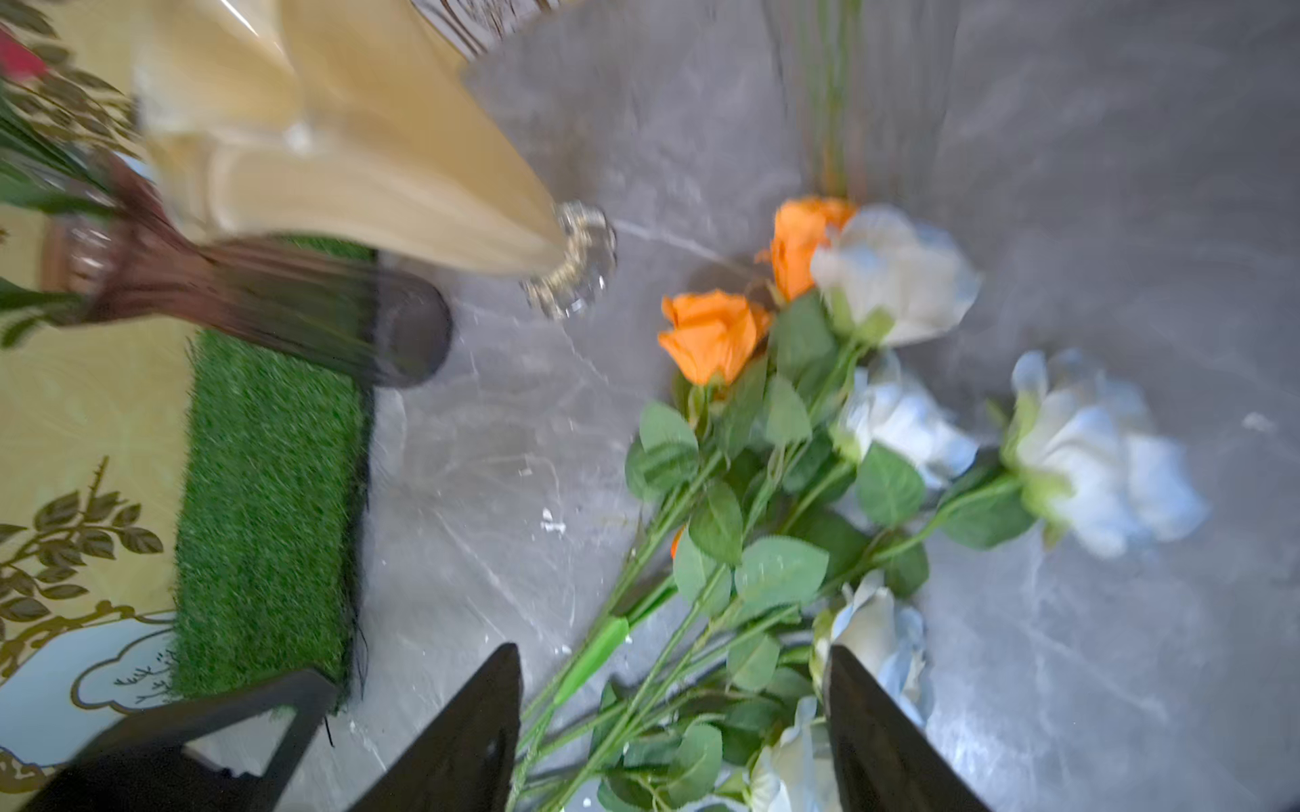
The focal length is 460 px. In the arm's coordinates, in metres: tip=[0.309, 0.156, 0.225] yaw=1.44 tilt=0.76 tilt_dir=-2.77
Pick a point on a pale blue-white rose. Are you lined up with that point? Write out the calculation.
Pale blue-white rose: at (1108, 486)
Where the gripper would land, going straight down: (797, 563)
Error right in the picture ≈ 0.133 m
Error up in the picture ≈ 0.039 m
Picture right, in the arm's axes = (cos(yaw), sin(yaw)) = (cos(1.44), sin(1.44)) = (0.130, 0.991)
Picture up, in the arm's axes = (-sin(yaw), cos(yaw)) = (-0.991, 0.130)
Move = error right × picture right + error up × picture up = 0.133 × (0.130, 0.991) + 0.039 × (-0.991, 0.130) = (-0.021, 0.137) m
Target = tip + move = (0.309, 0.156) + (-0.021, 0.137) = (0.288, 0.293) m
Distance to move = √((-0.021)² + 0.137²) = 0.139 m
Lined up (within 0.02 m)? 0.139 ≥ 0.02, so no
